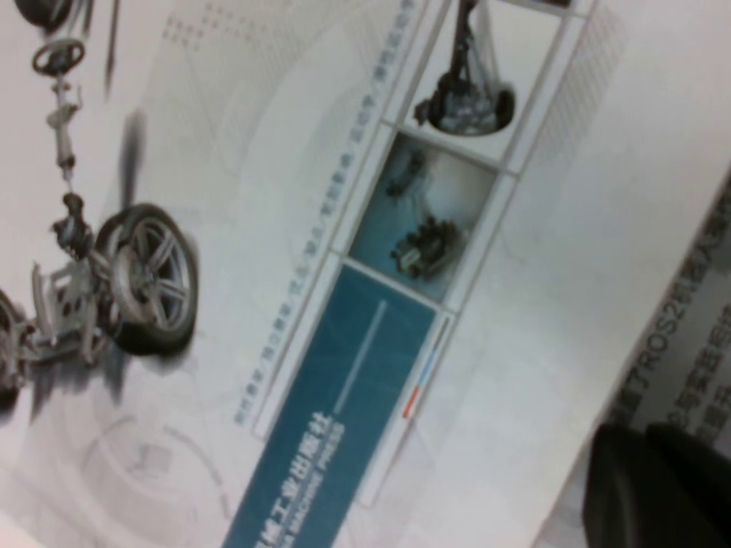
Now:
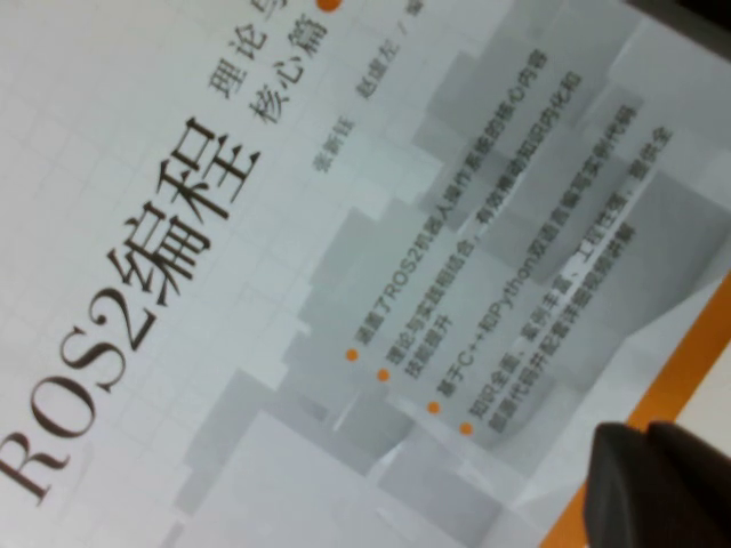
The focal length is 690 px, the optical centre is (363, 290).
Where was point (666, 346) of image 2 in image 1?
out of view
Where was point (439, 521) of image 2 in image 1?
out of view
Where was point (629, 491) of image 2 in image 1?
on the gripper
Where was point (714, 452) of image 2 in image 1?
on the gripper
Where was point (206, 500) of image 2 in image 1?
out of view
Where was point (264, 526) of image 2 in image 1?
out of view
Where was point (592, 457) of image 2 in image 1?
on the gripper
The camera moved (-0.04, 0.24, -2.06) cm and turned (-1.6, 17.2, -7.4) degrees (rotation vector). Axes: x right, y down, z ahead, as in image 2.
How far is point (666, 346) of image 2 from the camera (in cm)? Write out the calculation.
Match in image 1: out of view, so can't triangulate
Depth ≈ 15.1 cm
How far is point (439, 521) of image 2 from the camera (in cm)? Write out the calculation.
Match in image 1: out of view, so can't triangulate
Depth ≈ 15.8 cm
